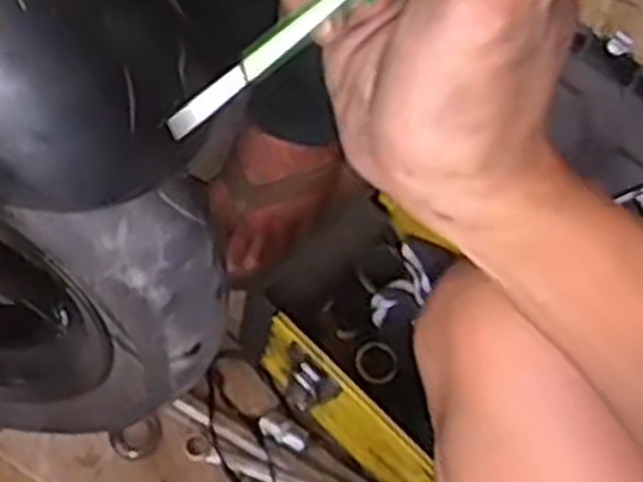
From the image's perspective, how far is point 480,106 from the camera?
10.72 inches

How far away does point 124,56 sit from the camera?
1.242ft

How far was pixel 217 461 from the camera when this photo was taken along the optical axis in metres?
0.77

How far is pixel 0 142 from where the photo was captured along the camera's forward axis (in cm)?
36.4

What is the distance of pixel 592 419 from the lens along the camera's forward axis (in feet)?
1.41

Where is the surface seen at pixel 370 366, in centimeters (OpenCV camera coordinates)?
(3.1, 9.6, 77.9)

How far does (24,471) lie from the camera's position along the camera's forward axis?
0.74 m

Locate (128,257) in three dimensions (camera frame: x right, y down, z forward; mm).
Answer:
(-99, 8, 471)

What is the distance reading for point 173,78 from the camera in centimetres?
39.1

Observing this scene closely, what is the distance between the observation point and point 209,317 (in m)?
0.55

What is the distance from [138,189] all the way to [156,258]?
0.277 feet

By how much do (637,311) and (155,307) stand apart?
0.811 feet

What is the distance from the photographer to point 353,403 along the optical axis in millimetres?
708

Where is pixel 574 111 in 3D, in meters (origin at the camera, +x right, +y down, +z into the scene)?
(0.185, -0.102, 0.774)

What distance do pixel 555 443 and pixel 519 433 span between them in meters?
0.01
